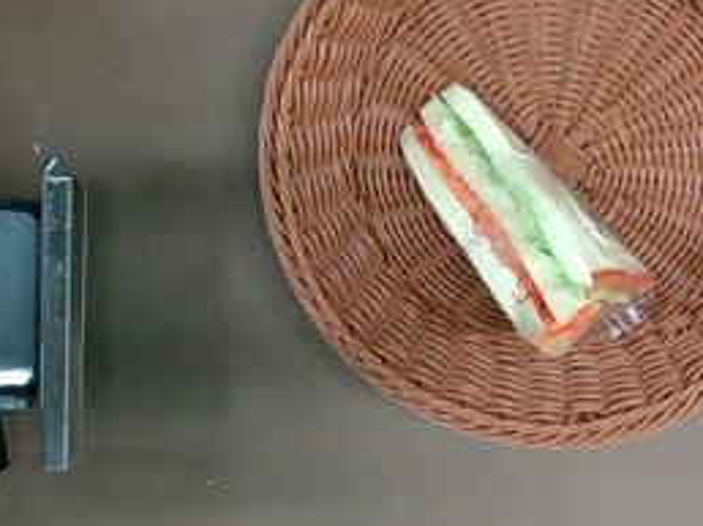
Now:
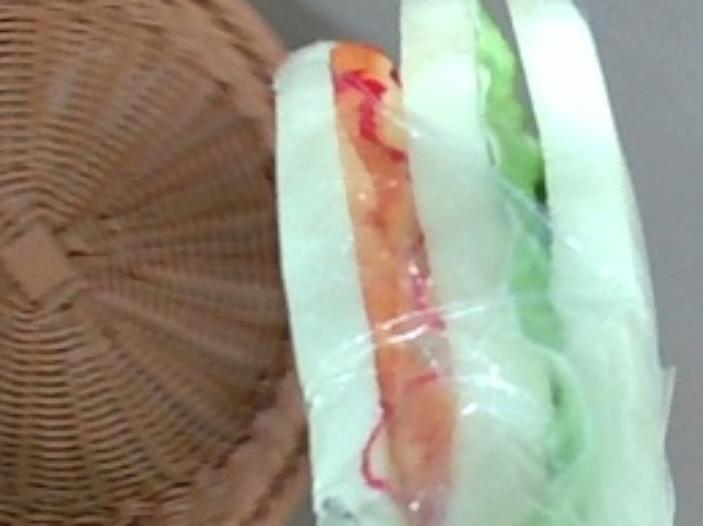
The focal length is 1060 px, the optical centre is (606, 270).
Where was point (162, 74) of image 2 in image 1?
out of view
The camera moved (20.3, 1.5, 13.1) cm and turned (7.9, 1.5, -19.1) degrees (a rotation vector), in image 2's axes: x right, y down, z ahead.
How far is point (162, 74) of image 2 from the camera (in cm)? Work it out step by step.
In image 1: out of view, so can't triangulate
Depth by eye ≈ 42.4 cm
